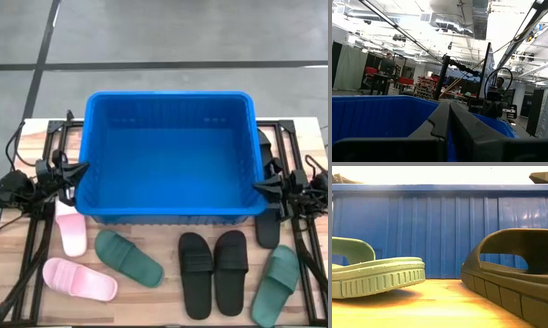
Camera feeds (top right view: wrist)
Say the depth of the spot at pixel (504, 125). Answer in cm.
48.2 centimetres.
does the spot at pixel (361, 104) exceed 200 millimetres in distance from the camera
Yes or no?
Yes.
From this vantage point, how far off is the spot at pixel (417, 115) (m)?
0.655 metres.
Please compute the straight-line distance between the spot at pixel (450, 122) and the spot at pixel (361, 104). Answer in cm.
37.6 centimetres.
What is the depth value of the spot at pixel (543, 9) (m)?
1.949 metres.
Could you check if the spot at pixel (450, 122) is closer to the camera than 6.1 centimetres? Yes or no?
No.
